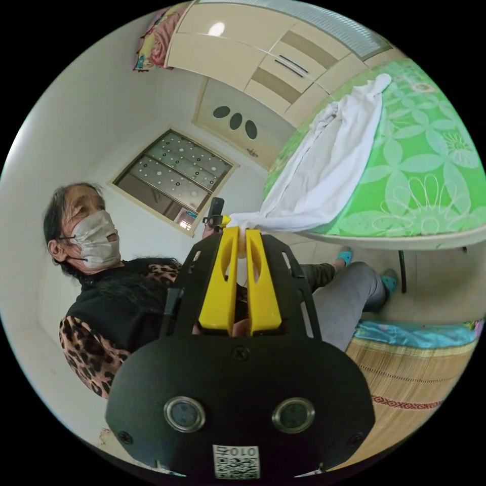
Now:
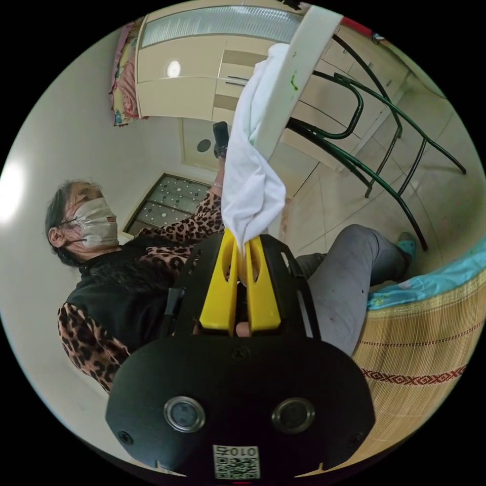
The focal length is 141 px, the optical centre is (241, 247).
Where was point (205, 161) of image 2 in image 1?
[217, 127]
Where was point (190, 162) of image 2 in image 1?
[201, 124]
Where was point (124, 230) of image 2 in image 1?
[114, 182]
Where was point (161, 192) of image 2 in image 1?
[161, 149]
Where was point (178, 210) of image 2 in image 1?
[175, 172]
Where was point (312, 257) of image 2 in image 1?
[309, 268]
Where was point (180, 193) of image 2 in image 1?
[182, 154]
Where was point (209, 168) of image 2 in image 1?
[219, 136]
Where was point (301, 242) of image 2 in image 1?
[291, 237]
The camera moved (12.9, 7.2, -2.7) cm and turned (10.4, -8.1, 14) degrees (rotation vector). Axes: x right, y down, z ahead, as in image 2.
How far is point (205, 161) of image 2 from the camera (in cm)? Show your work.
In image 1: (217, 127)
Lens distortion: too large to triangulate
Estimated depth: about 239.9 cm
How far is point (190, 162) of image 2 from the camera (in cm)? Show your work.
In image 1: (201, 124)
Lens distortion: too large to triangulate
Estimated depth: about 244.3 cm
